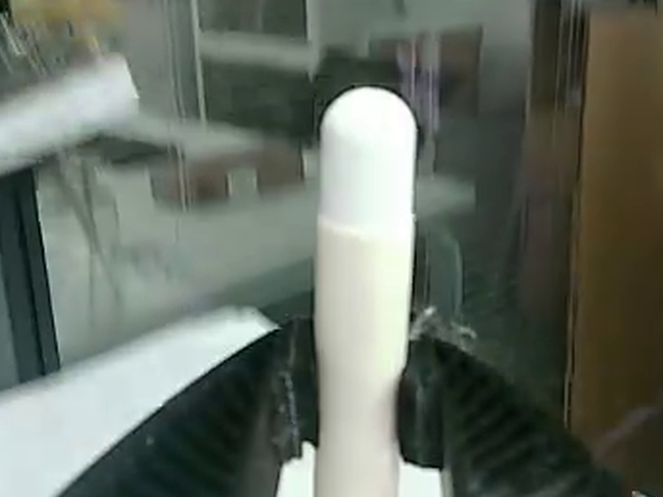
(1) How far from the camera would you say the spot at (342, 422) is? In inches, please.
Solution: ~5.2 in
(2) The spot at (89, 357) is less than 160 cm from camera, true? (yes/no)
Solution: Yes
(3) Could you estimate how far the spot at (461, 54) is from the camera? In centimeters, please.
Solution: ~103.4 cm
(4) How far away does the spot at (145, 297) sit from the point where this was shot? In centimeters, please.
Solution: ~83.6 cm
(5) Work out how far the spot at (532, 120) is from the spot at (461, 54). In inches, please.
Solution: ~6.9 in
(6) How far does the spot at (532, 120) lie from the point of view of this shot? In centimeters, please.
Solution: ~115.4 cm
